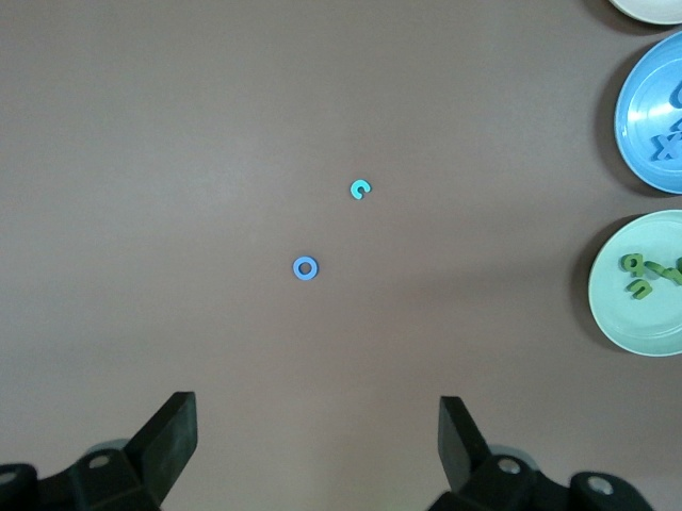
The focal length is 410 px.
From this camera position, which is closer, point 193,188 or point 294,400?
point 193,188

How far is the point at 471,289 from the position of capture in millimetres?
571

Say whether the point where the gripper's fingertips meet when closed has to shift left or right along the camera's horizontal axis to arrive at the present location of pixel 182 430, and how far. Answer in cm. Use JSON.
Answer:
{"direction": "left", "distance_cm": 4.4}

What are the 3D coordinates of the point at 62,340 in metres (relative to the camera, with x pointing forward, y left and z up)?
(0.601, 0.414, -0.118)

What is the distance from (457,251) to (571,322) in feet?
0.629

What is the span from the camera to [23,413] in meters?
0.623

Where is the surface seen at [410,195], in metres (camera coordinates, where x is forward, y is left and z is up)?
(0.552, -0.089, 0.086)

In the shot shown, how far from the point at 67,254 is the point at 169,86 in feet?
0.910

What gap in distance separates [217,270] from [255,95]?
242mm

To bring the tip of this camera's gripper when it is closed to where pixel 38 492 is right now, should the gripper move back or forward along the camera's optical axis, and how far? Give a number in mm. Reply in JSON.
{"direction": "back", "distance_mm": 65}

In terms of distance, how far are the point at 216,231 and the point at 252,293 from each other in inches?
3.87

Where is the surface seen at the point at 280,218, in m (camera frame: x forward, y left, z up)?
(0.562, 0.086, 0.056)

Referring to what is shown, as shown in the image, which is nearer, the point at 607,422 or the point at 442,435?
the point at 442,435

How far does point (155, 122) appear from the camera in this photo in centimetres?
54.6

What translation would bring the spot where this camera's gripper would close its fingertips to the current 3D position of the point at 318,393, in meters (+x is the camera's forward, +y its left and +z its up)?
(0.440, 0.028, -0.133)

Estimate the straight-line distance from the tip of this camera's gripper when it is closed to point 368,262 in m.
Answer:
0.411

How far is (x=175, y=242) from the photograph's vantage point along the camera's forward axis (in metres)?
0.572

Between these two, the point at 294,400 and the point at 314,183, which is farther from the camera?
the point at 294,400

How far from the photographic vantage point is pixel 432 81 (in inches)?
20.75

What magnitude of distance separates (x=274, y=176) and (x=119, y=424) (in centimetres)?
44.4

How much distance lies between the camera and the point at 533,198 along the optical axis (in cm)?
54.8

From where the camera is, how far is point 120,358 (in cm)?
60.3

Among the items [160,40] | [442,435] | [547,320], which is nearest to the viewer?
[442,435]

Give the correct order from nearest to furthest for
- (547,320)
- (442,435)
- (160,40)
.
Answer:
(442,435) < (160,40) < (547,320)

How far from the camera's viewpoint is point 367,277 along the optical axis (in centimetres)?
57.2

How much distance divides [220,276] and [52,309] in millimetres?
254

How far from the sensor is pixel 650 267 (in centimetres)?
55.0
